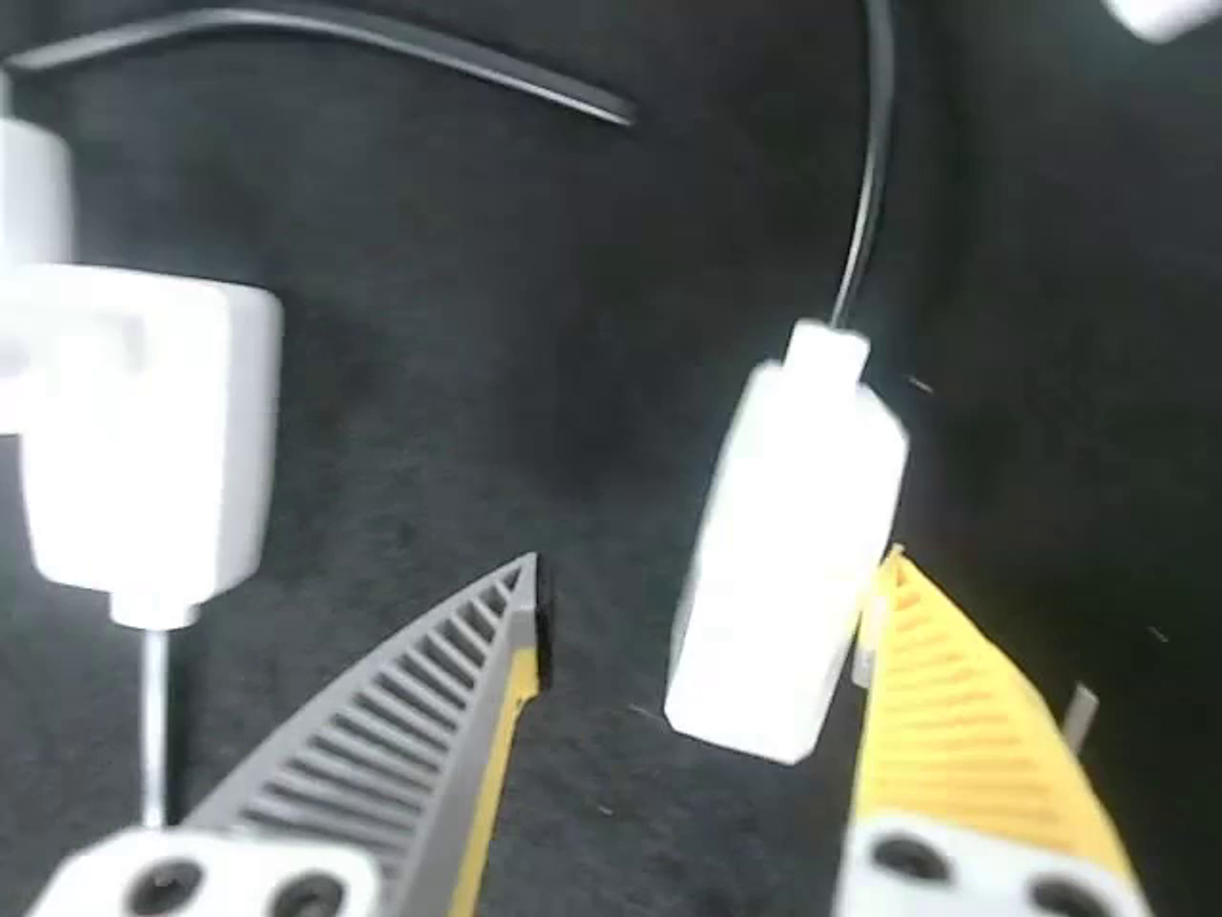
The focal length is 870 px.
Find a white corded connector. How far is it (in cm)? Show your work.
Position in the image: (789, 545)
Edge pixels: (733, 750), (849, 332)
Apparent size = sqrt((849 - 733)^2 + (750 - 332)^2) = 434 px
Physical size ≈ 6.0 cm
Depth = focal length * physical size / apparent size = 870 * 6.0 / 434 = 12.0 cm
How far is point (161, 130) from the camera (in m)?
0.14
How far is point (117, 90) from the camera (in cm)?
13.9
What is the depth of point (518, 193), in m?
0.14
